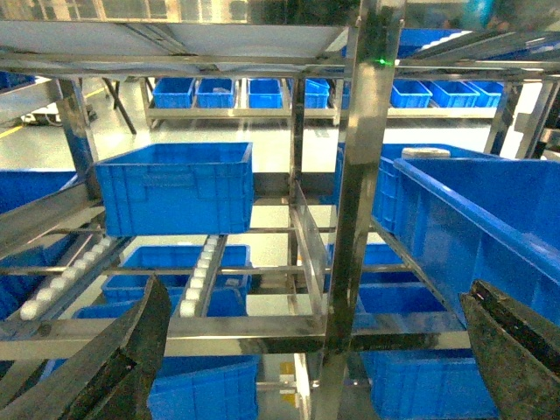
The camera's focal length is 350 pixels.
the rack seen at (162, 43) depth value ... 41.9 cm
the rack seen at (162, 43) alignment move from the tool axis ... left by 15.9 cm, up by 3.5 cm
